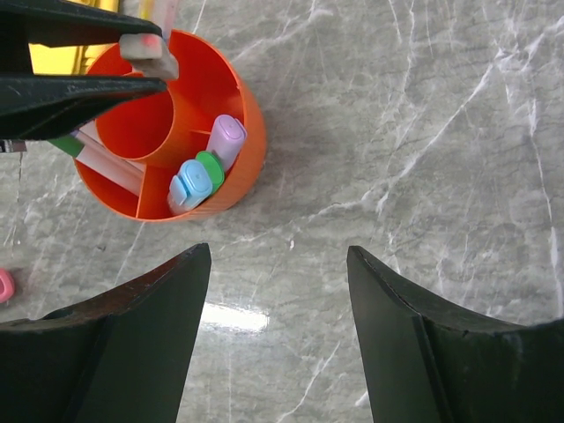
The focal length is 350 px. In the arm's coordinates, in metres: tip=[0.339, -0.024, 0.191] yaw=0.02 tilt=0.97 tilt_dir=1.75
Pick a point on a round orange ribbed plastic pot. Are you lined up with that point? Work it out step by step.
Round orange ribbed plastic pot: at (159, 131)
Spot straight below the gripper: (329, 243)
Error right in the image ≈ -0.142 m
Error up in the image ≈ 0.098 m
Image right, in the arm's axes = (cos(yaw), sin(yaw)) = (cos(0.02), sin(0.02)) = (1.000, 0.020)
Image up, in the arm's axes = (-sin(yaw), cos(yaw)) = (-0.020, 1.000)
Move = error right × image right + error up × image up = -0.142 × (1.000, 0.020) + 0.098 × (-0.020, 1.000) = (-0.144, 0.095) m
New position = tip + move = (0.339, -0.024) + (-0.144, 0.095) = (0.195, 0.071) m
Length of the move = √((-0.144)² + 0.095²) = 0.173 m
Lined up (within 0.02 m)? 0.173 ≥ 0.02, so no
